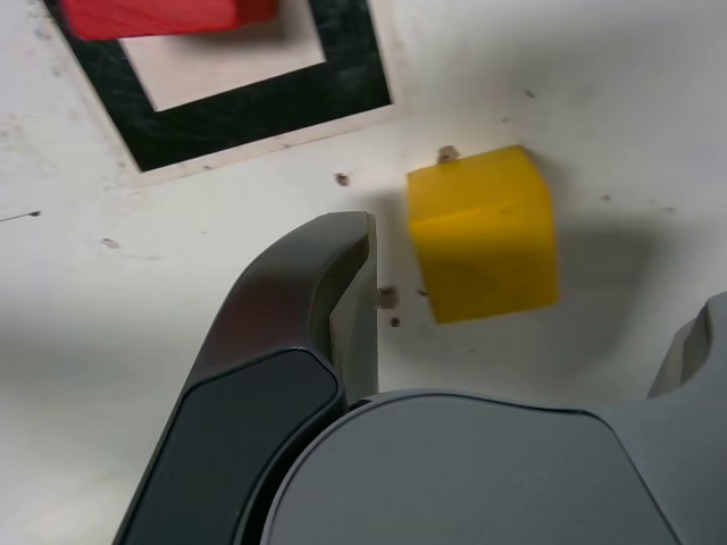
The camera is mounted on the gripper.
Operator: How far does pixel (304, 430) lie from the point of view of this shot?
Robot: About 2.5 inches from the camera.
Operator: How far is pixel (677, 281) from where the picture was taken?
Robot: That's 6.7 inches.
Operator: Does pixel (474, 42) fall at a range of less than 12 inches from the camera? (yes/no)
Robot: yes
Operator: Tell me the distance from the viewpoint to pixel (99, 468).
Robot: Roughly 11.2 inches from the viewpoint.
Operator: For this image, determine the depth of pixel (308, 134).
Robot: Maybe 5.9 inches.
Operator: How far is pixel (150, 403) away from pixel (508, 271)?
Robot: Roughly 8.2 inches.
